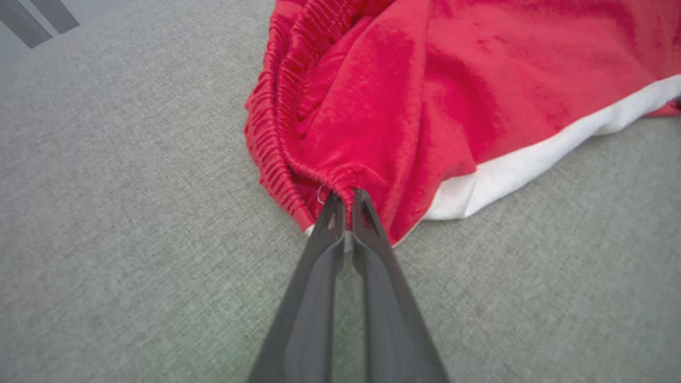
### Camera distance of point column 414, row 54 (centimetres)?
11.0 cm

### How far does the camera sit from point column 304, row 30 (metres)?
0.126 m

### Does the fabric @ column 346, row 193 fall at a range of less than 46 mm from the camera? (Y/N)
N

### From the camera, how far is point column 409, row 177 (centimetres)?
10.4 cm

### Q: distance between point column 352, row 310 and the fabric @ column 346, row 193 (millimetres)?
42 mm

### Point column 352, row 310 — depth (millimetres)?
93 mm

